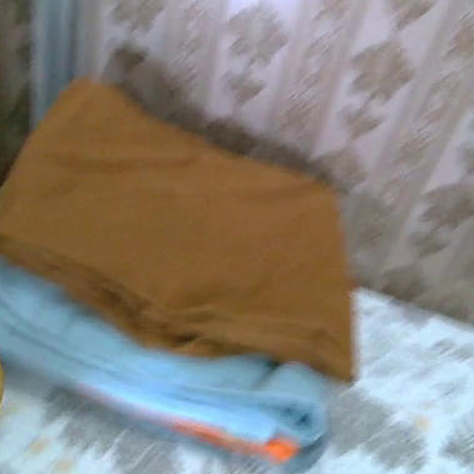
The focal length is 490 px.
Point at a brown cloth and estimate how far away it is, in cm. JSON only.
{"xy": [202, 248], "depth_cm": 44.6}
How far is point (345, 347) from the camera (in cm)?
40.7
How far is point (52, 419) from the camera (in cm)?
43.7
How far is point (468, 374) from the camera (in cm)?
58.8
